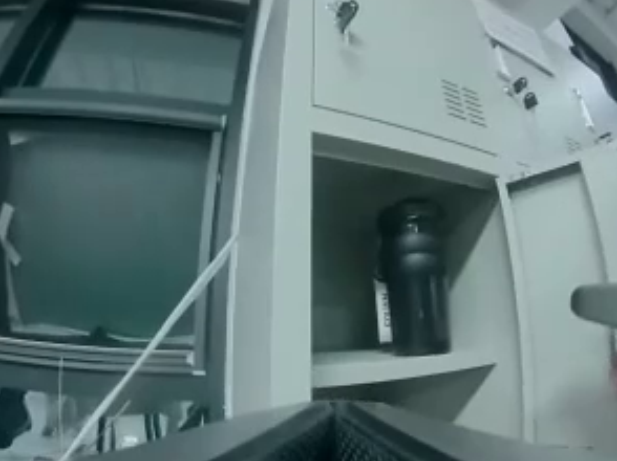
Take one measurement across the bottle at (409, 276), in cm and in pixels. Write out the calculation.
True size ≈ 8.0 cm
Endpoints: (381, 278), (446, 275)
Size in pixels = √((446 − 381)² + (278 − 275)²) = 65 px
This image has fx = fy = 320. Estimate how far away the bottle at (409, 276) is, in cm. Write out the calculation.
Depth = focal length × true size / size in pixels = 320 × 8.0 / 65 = 39.4 cm
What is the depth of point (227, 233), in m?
0.987
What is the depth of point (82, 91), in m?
0.899
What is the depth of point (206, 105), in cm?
107.0
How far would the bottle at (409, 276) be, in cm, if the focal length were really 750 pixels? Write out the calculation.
Depth = focal length × true size / size in pixels = 750 × 8.0 / 65 = 92.3 cm
